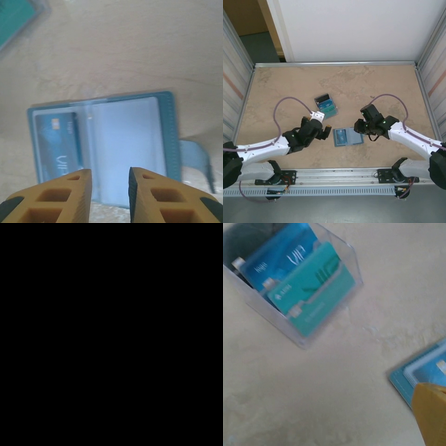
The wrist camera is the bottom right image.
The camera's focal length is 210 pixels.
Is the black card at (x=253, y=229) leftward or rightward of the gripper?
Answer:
left
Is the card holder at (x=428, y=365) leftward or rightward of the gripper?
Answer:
right
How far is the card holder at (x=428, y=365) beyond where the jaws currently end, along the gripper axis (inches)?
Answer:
3.0 in
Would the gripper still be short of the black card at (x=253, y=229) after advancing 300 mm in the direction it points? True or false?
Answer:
false
